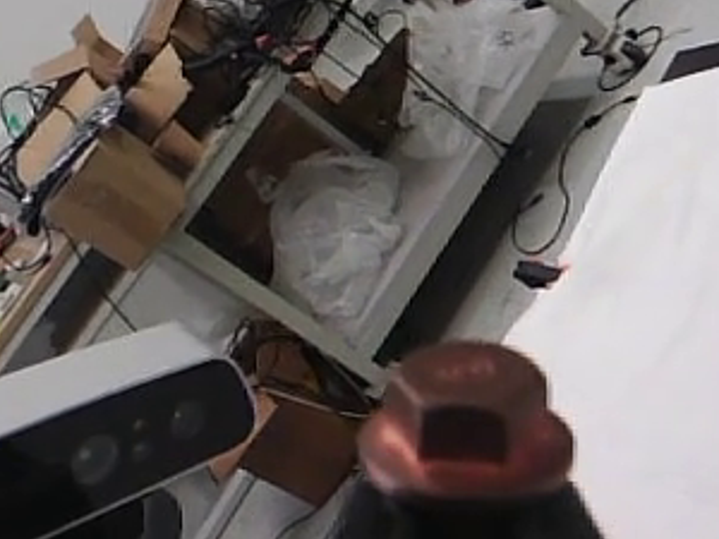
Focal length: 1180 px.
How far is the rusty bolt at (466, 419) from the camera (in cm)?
11.3
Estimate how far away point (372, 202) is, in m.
2.915
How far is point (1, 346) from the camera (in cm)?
279.9
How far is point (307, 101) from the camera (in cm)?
320.3
